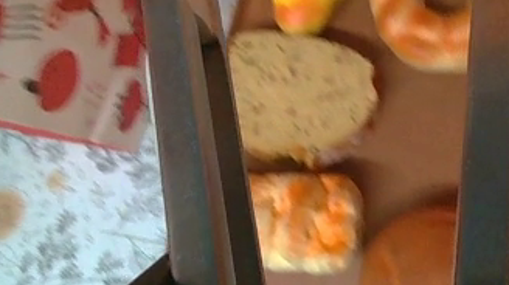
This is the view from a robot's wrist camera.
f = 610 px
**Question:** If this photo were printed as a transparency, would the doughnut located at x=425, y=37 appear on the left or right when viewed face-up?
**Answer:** Right.

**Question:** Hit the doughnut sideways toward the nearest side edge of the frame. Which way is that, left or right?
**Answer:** Right.

